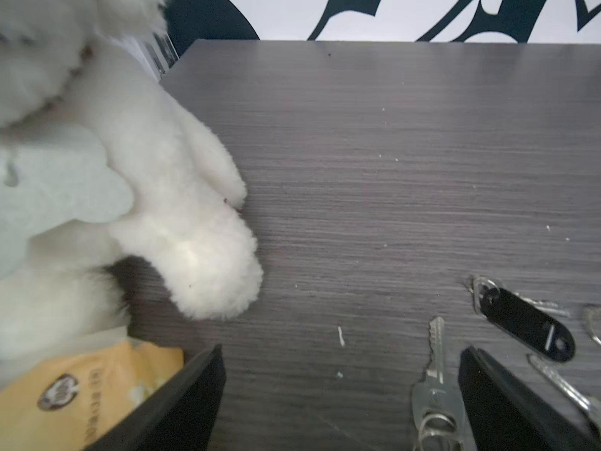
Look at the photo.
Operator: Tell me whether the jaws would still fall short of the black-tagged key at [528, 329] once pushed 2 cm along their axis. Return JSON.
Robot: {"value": true}
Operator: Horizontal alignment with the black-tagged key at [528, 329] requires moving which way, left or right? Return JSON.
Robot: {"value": "right"}
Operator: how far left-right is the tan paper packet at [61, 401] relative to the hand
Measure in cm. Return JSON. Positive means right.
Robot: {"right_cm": -9.8}
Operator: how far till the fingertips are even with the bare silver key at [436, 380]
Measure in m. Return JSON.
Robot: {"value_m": 0.020}
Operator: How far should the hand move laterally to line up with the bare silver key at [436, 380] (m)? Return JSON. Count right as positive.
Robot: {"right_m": 0.051}
